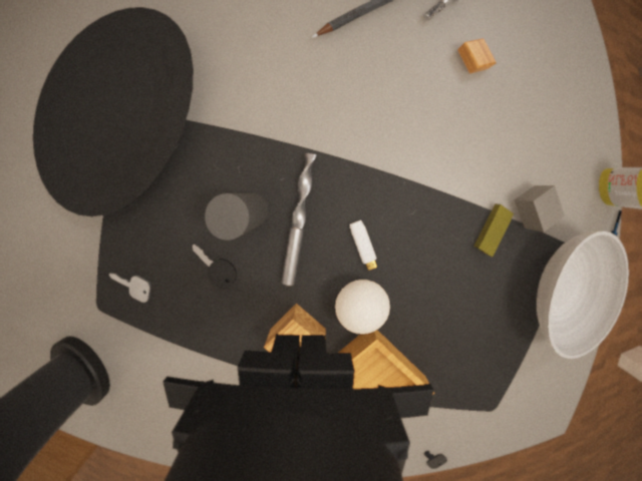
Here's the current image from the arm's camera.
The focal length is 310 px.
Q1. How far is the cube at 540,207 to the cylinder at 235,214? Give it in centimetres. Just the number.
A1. 24.2

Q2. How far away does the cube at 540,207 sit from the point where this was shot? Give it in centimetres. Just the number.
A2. 21.5

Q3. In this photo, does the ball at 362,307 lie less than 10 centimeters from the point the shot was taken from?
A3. no

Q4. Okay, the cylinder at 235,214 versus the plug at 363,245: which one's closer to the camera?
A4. cylinder

